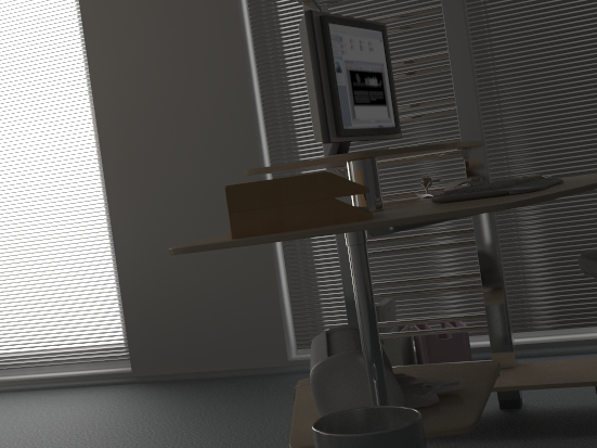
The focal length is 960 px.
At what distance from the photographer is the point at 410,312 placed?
4279 mm

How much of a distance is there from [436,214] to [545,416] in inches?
54.8

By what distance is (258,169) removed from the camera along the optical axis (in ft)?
8.41

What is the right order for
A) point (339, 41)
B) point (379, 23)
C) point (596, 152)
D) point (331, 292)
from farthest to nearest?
point (331, 292), point (596, 152), point (379, 23), point (339, 41)

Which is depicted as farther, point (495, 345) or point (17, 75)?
point (17, 75)

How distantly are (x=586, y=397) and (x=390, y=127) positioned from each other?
1.13 m

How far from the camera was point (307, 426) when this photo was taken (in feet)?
7.25

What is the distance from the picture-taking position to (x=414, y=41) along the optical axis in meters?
4.18

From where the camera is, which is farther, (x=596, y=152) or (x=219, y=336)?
(x=219, y=336)

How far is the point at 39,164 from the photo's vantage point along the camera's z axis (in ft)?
15.6

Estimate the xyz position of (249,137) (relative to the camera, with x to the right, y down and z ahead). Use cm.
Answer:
(-22, -39, 436)

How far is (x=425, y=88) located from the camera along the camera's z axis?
4.19 m

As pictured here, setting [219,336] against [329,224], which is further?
[219,336]

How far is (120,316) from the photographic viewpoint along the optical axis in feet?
15.4

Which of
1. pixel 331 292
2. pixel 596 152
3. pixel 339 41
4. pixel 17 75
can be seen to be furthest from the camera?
pixel 17 75

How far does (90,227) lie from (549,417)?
8.49 feet

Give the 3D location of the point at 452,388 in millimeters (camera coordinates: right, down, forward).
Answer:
(361, 389, 2329)

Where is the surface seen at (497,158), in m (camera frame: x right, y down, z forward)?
(0.83, -0.27, 4.13)

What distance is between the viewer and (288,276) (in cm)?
443

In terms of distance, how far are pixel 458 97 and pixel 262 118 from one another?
4.64ft

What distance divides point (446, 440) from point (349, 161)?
0.98m

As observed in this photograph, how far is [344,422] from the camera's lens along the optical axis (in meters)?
1.95

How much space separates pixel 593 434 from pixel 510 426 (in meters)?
0.27
